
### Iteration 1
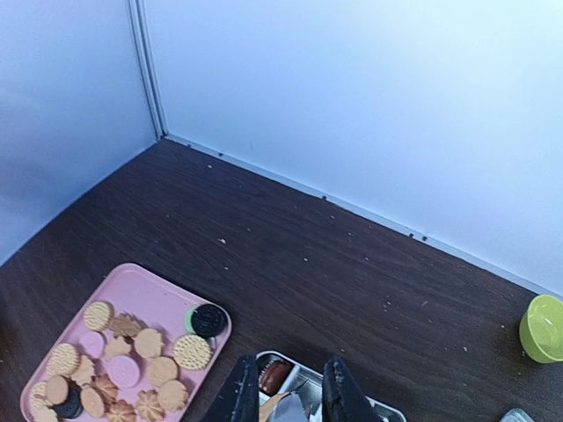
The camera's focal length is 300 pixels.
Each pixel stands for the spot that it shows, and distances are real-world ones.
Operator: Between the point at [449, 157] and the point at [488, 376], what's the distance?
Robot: ~329 mm.
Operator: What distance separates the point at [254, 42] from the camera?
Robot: ~461 mm.
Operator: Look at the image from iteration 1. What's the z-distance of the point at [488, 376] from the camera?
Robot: ~306 mm.

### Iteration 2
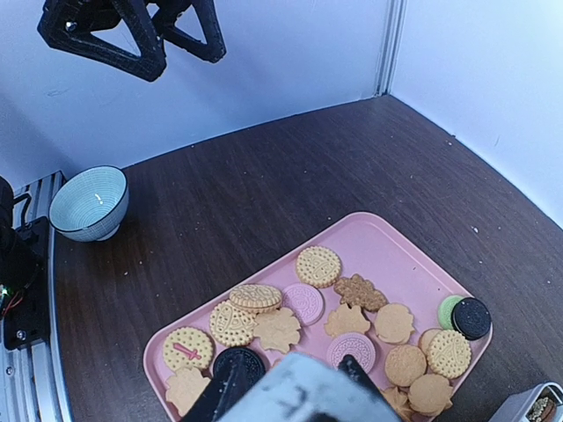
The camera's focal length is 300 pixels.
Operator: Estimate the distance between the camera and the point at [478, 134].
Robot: ~496 mm.

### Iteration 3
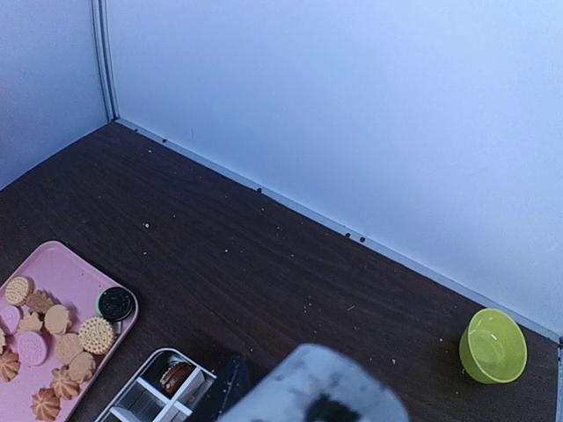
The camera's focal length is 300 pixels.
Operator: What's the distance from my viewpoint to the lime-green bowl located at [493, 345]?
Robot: ~341 mm.
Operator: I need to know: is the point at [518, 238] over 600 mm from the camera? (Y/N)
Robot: N.
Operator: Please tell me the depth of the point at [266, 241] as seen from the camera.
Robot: ~455 mm.

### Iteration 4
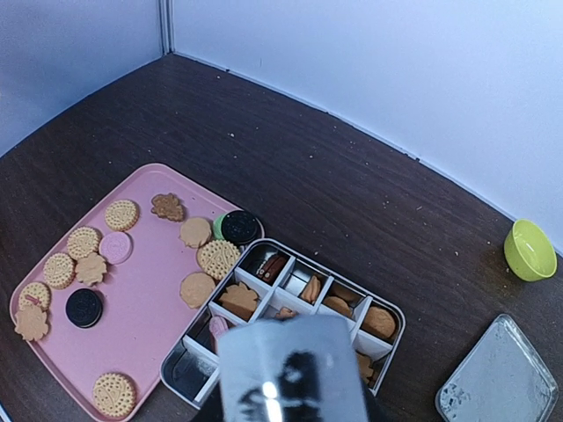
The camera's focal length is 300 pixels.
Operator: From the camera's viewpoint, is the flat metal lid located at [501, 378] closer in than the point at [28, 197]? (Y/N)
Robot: Y.
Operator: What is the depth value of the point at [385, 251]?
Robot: ~390 mm.
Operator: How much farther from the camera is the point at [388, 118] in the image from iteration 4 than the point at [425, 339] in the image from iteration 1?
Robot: 180 mm.
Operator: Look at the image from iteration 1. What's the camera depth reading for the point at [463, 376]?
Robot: ~312 mm.
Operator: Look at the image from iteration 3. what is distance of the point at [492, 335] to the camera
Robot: ~348 mm.
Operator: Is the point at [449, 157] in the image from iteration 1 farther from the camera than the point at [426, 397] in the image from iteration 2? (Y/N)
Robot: Y.
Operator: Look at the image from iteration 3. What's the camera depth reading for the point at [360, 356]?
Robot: ~338 mm.
